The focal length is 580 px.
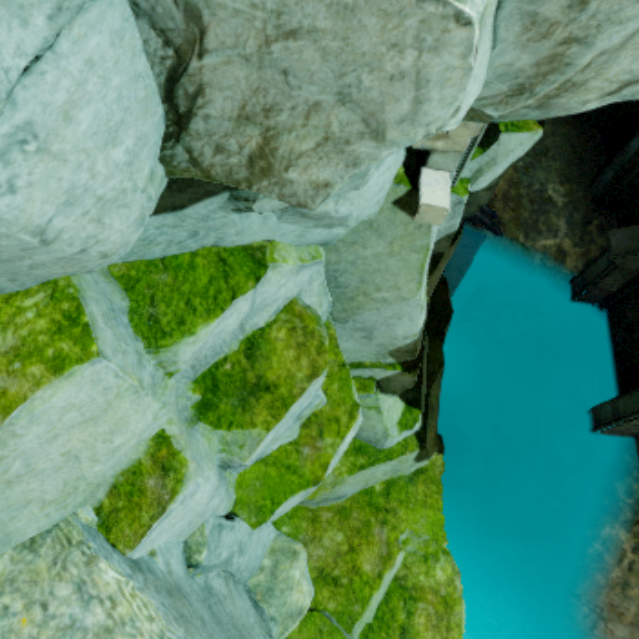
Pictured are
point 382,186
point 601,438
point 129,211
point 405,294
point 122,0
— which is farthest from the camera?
point 601,438

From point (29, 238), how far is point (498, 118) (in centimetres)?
268

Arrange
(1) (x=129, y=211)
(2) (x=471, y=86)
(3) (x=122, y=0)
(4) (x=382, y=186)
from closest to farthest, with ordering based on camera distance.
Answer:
(3) (x=122, y=0) < (2) (x=471, y=86) < (1) (x=129, y=211) < (4) (x=382, y=186)

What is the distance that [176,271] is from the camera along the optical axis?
5639 millimetres

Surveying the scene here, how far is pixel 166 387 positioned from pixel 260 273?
1.34m

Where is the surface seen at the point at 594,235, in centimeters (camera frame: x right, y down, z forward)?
(771, -240, 1561)

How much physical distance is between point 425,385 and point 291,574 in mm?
3655

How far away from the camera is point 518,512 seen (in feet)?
46.0

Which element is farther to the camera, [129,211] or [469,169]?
[469,169]

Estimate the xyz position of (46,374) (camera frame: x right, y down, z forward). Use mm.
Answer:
(-1846, 331, 4219)

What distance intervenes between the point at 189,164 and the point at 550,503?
43.3 ft

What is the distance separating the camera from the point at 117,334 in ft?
15.6

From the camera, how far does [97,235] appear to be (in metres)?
3.33

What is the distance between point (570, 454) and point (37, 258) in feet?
45.8

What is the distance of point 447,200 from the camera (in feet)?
21.1

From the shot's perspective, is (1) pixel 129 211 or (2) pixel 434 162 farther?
(2) pixel 434 162

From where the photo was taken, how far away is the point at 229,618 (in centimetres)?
694

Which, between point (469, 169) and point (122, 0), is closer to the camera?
point (122, 0)

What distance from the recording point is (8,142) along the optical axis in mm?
2465

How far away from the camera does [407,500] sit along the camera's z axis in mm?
10811

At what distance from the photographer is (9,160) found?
8.36 feet

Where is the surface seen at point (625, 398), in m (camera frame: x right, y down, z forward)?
(6.79, 1.66, 12.93)

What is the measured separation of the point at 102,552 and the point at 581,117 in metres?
16.9
